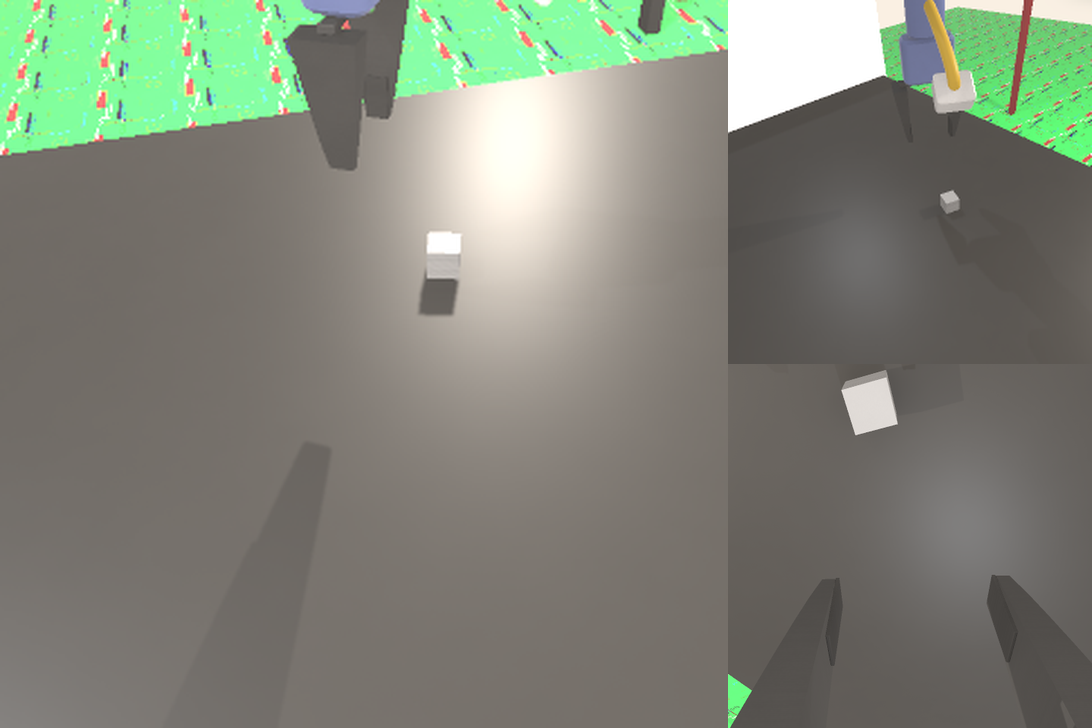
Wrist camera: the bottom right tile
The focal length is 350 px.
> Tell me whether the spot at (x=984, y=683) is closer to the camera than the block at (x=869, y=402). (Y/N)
N
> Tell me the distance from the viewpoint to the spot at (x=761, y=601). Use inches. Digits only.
12.1
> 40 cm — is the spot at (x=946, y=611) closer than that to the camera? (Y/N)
Y
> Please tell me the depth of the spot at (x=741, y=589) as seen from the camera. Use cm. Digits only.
29.9
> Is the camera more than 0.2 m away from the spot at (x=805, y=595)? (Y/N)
Y
